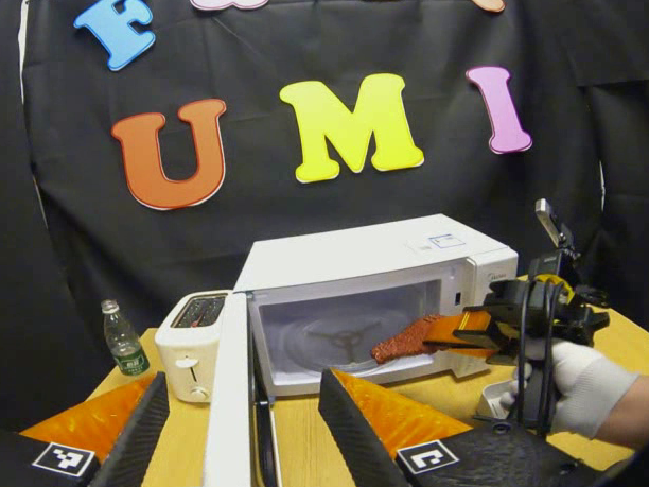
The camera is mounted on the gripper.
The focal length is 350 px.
> How much distance separates the camera from the worktop at pixel x=317, y=477 in centimetres? Tell me briefly.
33.5cm.
> Is the distance from the camera to the oven door at pixel x=239, y=424 greater than the distance to the bottle at pixel x=124, y=340? Return a boolean.
False
> what's the real distance the toaster at pixel x=191, y=351 to the bottle at pixel x=124, y=340
(Unit: centimetres) Tell me briefly.
approx 13.0cm
> How distant is the worktop at pixel x=317, y=477 from the oven door at pixel x=239, y=424 in centimetres? Tell me briefly.
approx 25.8cm
> Work out how far pixel x=332, y=275 is from the camera's viewpoint. (Unit: centimetres) Tell me briefly.
I'd estimate 43.7cm.
> which one closer to camera, pixel x=33, y=57 or the toaster at pixel x=191, y=351? Tell me briefly.
The toaster at pixel x=191, y=351 is closest.
> Estimate the distance from the camera to pixel x=422, y=198. (Unit: centimetres) Tell me briefly.
The camera is 86.7cm from pixel x=422, y=198.
